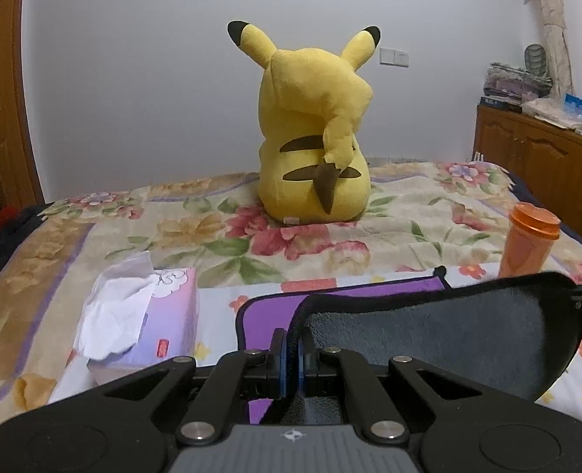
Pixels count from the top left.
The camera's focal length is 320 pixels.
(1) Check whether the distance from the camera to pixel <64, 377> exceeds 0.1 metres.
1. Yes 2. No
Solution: 1
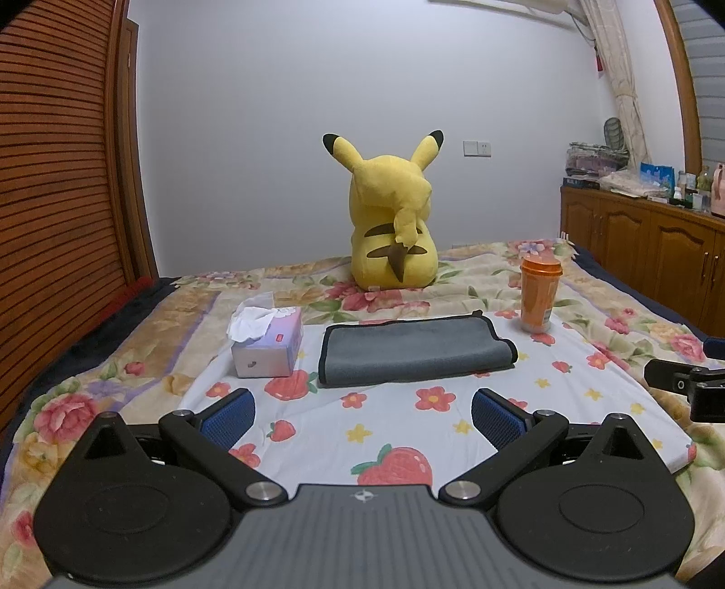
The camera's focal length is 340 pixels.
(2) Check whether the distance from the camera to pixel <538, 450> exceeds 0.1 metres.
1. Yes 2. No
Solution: 2
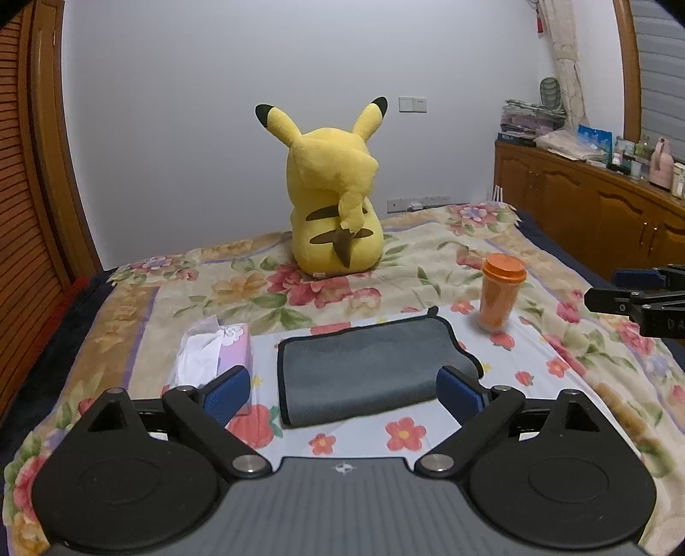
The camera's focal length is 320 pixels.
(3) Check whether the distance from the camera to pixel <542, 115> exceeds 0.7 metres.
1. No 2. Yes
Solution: 2
